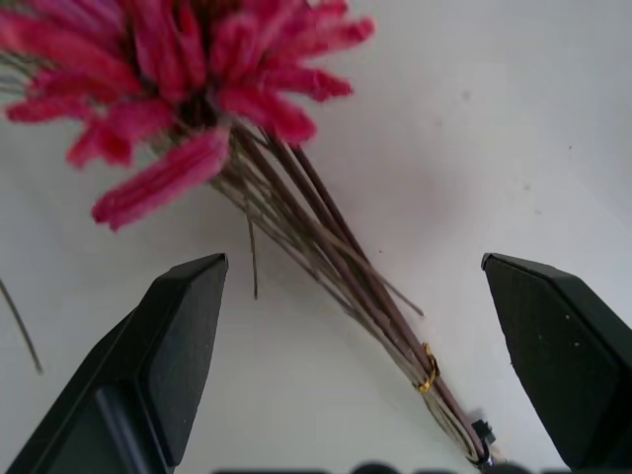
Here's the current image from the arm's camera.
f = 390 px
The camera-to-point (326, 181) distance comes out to 11.9cm.
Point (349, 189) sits 12.1cm from the camera.
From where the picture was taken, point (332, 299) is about 12.5cm away.
